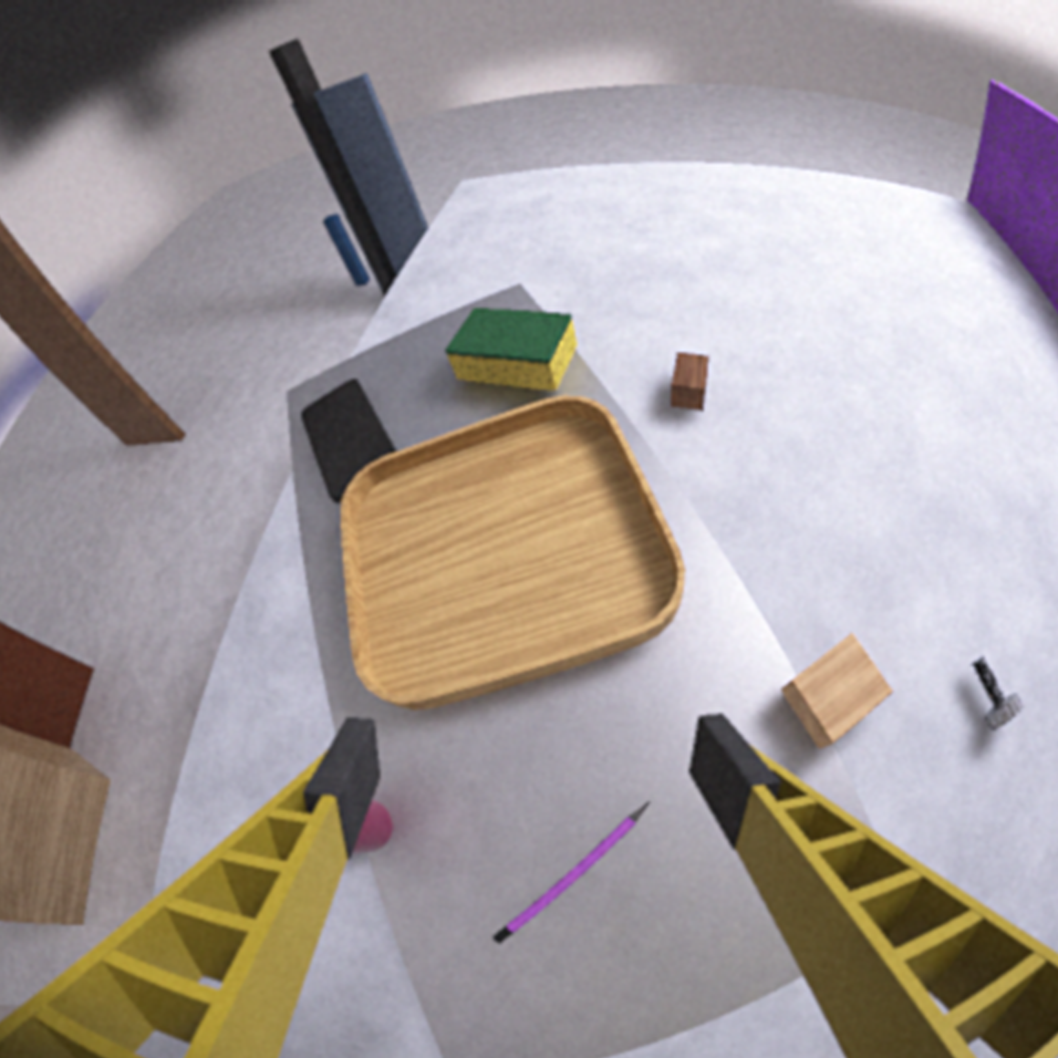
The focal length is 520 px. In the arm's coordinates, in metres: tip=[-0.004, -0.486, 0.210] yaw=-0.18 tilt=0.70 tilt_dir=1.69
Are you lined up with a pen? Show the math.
Pen: at (569, 877)
Spot straight below the gripper: (592, 781)
Gap right in the image: about -0.014 m
Gap up in the image: about -0.059 m
Image right, in the arm's axes = (cos(yaw), sin(yaw)) = (cos(-0.18), sin(-0.18)) = (0.984, -0.179)
Image up, in the arm's axes = (-sin(yaw), cos(yaw)) = (0.179, 0.984)
Move = gap right * image right + gap up * image up = -0.014 * (0.984, -0.179) + (-0.059) * (0.179, 0.984) = (-0.024, -0.056) m
Target = tip + move = (-0.004, -0.486) + (-0.024, -0.056) = (-0.028, -0.542) m
Length of the move = sqrt((-0.024)^2 + (-0.056)^2) = 0.061 m
Lined up (within 0.02 m)? 0.061 >= 0.02, so no
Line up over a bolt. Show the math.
Bolt: at (997, 698)
Spot straight below the gripper: (592, 781)
Gap right in the image: about 0.283 m
Gap up in the image: about 0.002 m
Image right, in the arm's axes = (cos(yaw), sin(yaw)) = (cos(-0.18), sin(-0.18)) = (0.984, -0.179)
Image up, in the arm's axes = (-sin(yaw), cos(yaw)) = (0.179, 0.984)
Move = gap right * image right + gap up * image up = 0.283 * (0.984, -0.179) + 0.002 * (0.179, 0.984) = (0.279, -0.049) m
Target = tip + move = (-0.004, -0.486) + (0.279, -0.049) = (0.275, -0.535) m
Length of the move = sqrt(0.279^2 + (-0.049)^2) = 0.283 m
Lined up before the move (within 0.02 m)? 0.283 >= 0.02, so no
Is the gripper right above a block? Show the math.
Block: at (837, 691)
Spot straight below the gripper: (592, 781)
Gap right in the image: about 0.154 m
Gap up in the image: about 0.032 m
Image right, in the arm's axes = (cos(yaw), sin(yaw)) = (cos(-0.18), sin(-0.18)) = (0.984, -0.179)
Image up, in the arm's axes = (-sin(yaw), cos(yaw)) = (0.179, 0.984)
Move = gap right * image right + gap up * image up = 0.154 * (0.984, -0.179) + 0.032 * (0.179, 0.984) = (0.157, 0.004) m
Target = tip + move = (-0.004, -0.486) + (0.157, 0.004) = (0.153, -0.482) m
Length of the move = sqrt(0.157^2 + 0.004^2) = 0.157 m
Lined up (within 0.02 m)? 0.157 >= 0.02, so no
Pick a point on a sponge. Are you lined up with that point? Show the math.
Sponge: at (514, 348)
Spot straight below the gripper: (592, 781)
Gap right in the image: about -0.037 m
Gap up in the image: about 0.347 m
Image right, in the arm's axes = (cos(yaw), sin(yaw)) = (cos(-0.18), sin(-0.18)) = (0.984, -0.179)
Image up, in the arm's axes = (-sin(yaw), cos(yaw)) = (0.179, 0.984)
Move = gap right * image right + gap up * image up = -0.037 * (0.984, -0.179) + 0.347 * (0.179, 0.984) = (0.026, 0.348) m
Target = tip + move = (-0.004, -0.486) + (0.026, 0.348) = (0.022, -0.138) m
Length of the move = sqrt(0.026^2 + 0.348^2) = 0.349 m
Lined up (within 0.02 m)? 0.349 >= 0.02, so no
